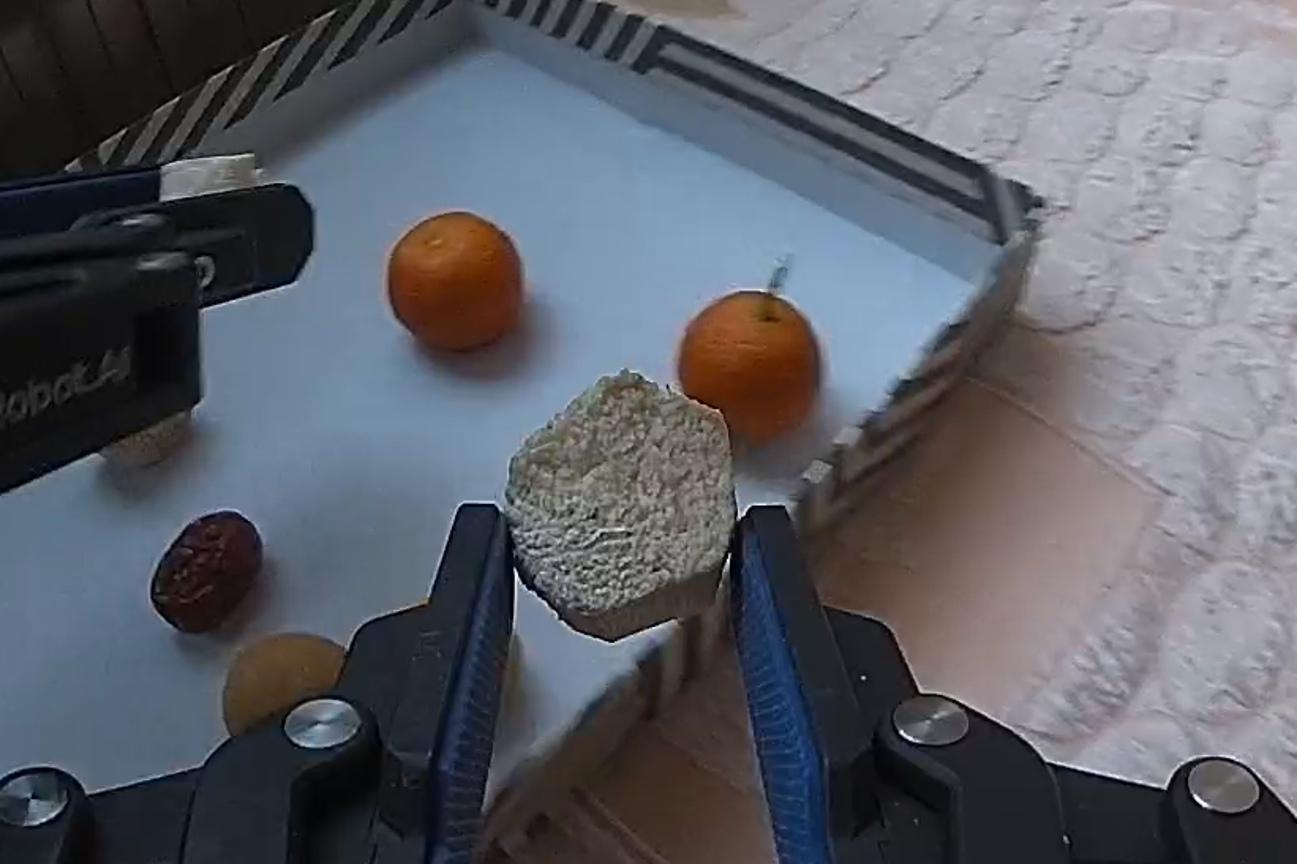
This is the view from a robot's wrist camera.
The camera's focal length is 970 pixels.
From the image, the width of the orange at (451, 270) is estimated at 3.3 centimeters.
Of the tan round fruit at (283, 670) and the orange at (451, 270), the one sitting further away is the orange.
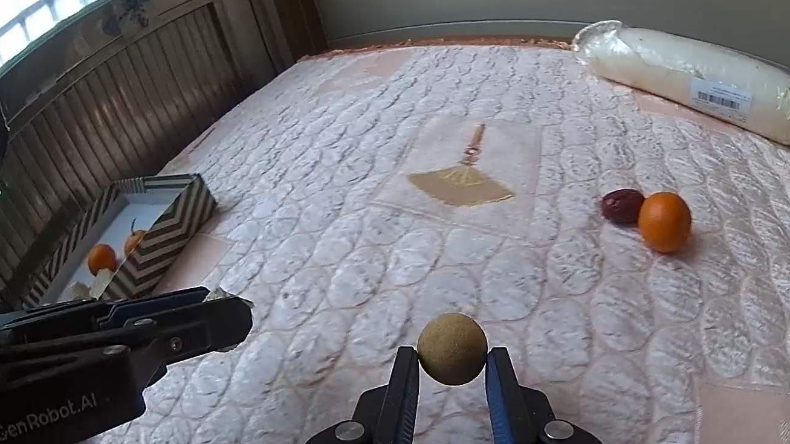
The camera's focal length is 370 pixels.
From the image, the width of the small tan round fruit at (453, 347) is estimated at 2.3 centimeters.
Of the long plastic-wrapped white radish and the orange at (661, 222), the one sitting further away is the long plastic-wrapped white radish.
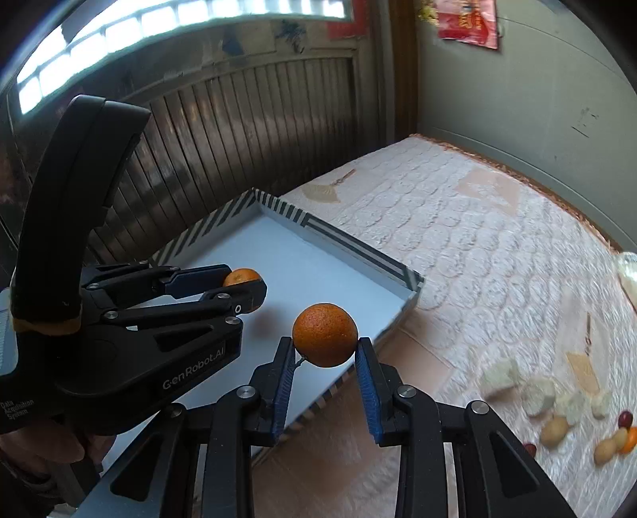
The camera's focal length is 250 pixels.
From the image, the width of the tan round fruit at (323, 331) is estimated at 3.1 centimeters.
